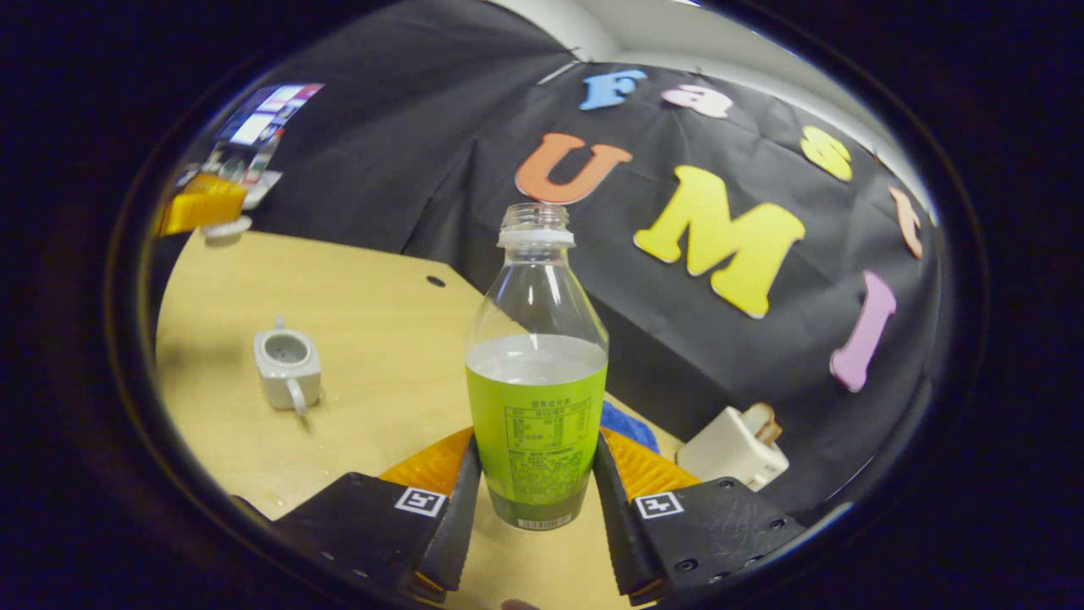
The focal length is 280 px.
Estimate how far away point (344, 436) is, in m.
0.177
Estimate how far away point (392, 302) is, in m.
0.444
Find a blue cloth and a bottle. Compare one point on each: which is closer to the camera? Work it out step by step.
Blue cloth: at (619, 422), depth ≈ 38.7 cm
Bottle: at (539, 340), depth ≈ 9.5 cm
Comparison: 9.5 < 38.7
Closer: bottle
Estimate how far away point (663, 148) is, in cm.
58.1
